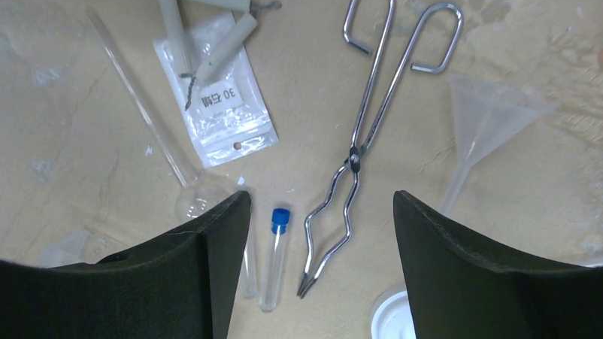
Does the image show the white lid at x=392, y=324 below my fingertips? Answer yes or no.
yes
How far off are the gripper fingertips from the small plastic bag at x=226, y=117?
about 4.6 inches
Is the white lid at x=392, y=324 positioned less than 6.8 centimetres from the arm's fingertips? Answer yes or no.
no
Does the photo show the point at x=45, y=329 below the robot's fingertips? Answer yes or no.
yes
